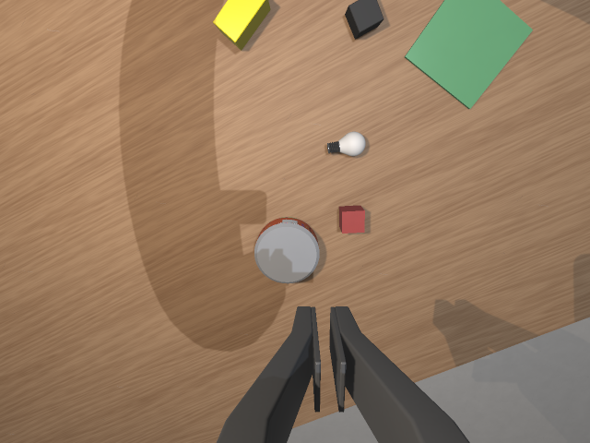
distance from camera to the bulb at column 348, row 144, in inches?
Approximately 14.7 inches

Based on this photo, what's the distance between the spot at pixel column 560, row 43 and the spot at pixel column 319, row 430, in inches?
Approximately 77.4 inches

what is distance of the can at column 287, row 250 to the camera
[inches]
Approximately 15.9 inches

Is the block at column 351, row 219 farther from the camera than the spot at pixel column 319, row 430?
No

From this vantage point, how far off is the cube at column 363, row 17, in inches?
Approximately 13.2 inches

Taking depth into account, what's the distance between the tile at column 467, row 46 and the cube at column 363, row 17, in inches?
Approximately 5.2 inches

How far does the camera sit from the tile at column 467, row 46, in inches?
Approximately 14.3 inches

